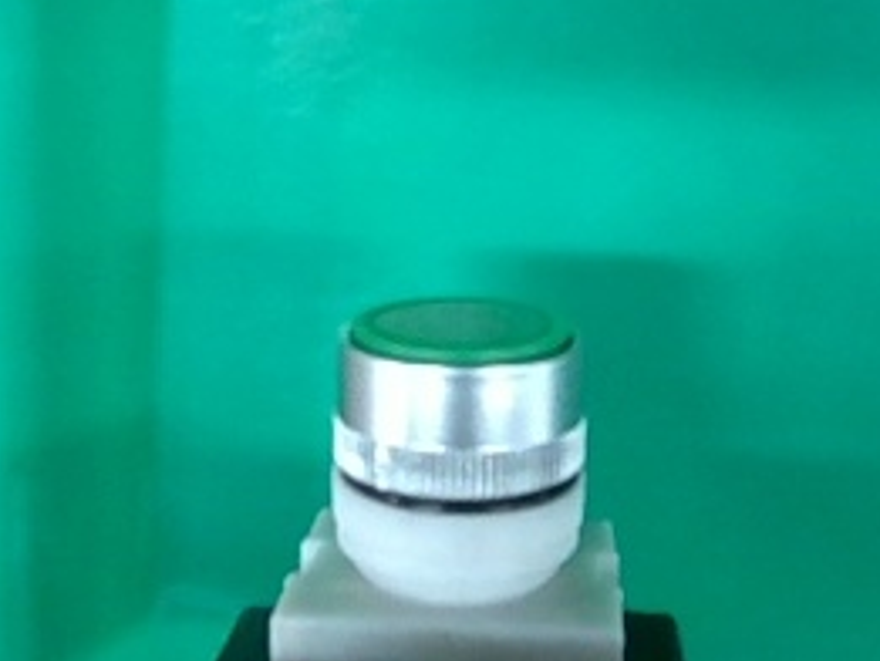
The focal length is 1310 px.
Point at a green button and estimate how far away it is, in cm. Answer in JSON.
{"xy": [463, 332], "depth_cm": 14.1}
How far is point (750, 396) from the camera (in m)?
0.19
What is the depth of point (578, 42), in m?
0.18
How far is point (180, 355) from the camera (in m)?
0.19
